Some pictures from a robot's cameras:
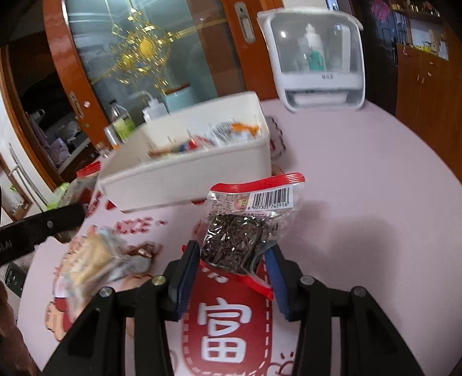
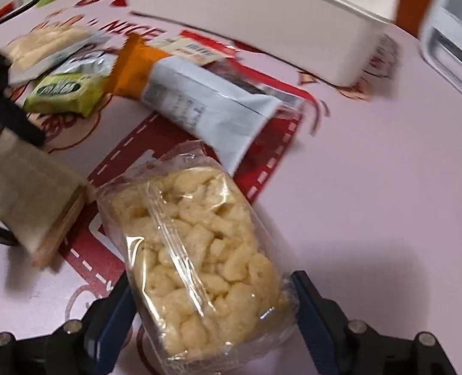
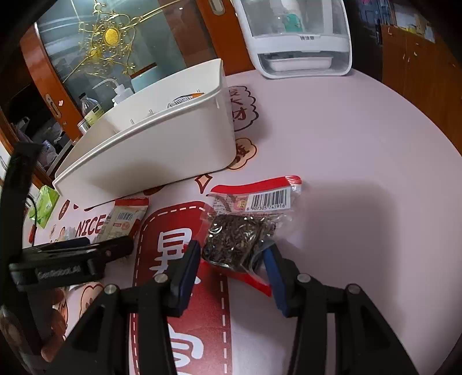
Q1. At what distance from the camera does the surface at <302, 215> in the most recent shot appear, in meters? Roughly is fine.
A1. 0.14 m

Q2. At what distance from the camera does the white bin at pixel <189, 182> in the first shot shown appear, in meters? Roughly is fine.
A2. 0.26 m

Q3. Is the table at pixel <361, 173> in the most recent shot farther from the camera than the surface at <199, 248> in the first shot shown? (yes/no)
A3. yes

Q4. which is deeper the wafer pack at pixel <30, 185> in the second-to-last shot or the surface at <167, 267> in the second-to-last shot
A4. the wafer pack at pixel <30, 185> in the second-to-last shot

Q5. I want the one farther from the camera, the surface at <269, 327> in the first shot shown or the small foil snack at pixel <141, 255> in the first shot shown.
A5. the small foil snack at pixel <141, 255> in the first shot shown

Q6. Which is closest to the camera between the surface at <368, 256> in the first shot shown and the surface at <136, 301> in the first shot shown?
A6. the surface at <136, 301> in the first shot shown

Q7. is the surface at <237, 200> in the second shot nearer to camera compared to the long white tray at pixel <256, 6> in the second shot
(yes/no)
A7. yes

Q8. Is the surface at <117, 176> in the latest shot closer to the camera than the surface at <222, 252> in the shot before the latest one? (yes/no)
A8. no

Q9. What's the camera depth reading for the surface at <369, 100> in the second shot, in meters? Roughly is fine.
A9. 0.22 m

